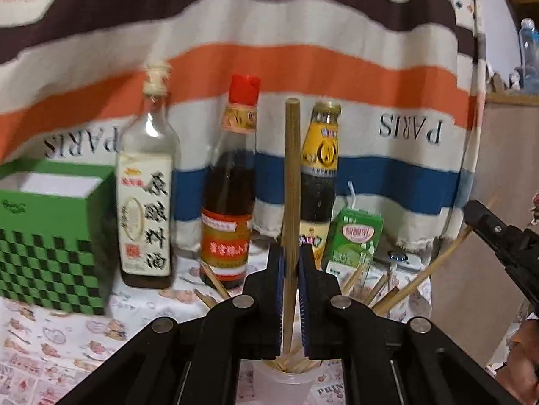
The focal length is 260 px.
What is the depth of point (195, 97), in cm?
26.3
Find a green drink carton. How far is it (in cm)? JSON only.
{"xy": [357, 230], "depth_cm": 35.7}
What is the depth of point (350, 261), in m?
0.365
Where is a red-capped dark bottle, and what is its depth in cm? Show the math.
Pixel: (230, 178)
Endpoints: (205, 178), (254, 183)
Size in pixels = √((254 − 205)² + (183 − 178)²) = 49 px
Physical size ≈ 5.6 cm
Depth = focal length × physical size / size in pixels = 260 × 5.6 / 49 = 29.7 cm
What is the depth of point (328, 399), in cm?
27.5
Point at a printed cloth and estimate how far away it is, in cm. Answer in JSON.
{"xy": [352, 2], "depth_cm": 27.9}
